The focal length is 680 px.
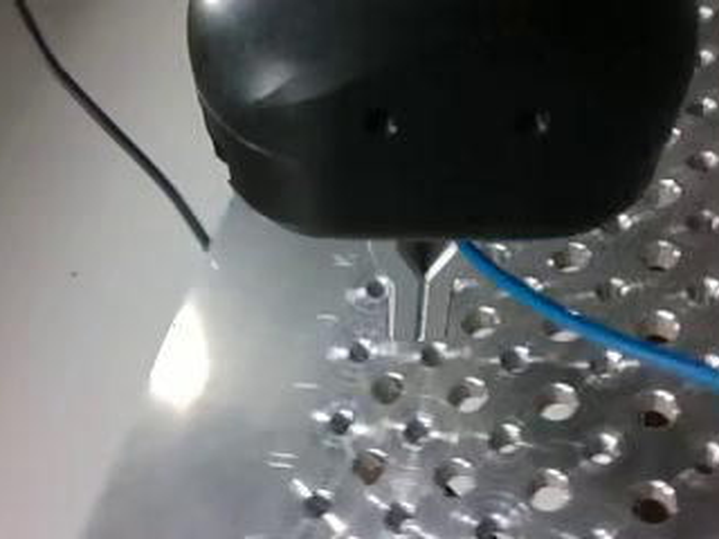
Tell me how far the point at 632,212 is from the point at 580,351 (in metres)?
0.042

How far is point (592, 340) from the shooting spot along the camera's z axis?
0.157m

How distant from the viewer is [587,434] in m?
0.145

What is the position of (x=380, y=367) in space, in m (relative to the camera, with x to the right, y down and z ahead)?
(0.005, 0.025, 0.172)

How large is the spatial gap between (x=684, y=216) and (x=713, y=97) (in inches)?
1.66

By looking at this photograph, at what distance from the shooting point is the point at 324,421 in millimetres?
168

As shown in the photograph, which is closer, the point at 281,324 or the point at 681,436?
the point at 681,436

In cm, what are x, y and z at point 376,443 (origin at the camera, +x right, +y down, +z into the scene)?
(0.4, 4.1, 16.0)

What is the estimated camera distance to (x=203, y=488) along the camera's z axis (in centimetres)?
16.8

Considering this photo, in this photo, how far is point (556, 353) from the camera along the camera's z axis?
0.519 feet

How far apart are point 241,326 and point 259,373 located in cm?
1.8

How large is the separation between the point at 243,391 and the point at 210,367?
0.049 feet

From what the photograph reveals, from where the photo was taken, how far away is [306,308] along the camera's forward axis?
0.191 m

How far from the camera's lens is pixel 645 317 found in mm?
156

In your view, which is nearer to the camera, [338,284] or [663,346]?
[663,346]

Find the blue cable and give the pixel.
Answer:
(652, 351)

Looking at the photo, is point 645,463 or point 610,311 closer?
point 645,463

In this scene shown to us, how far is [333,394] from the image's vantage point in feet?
0.562
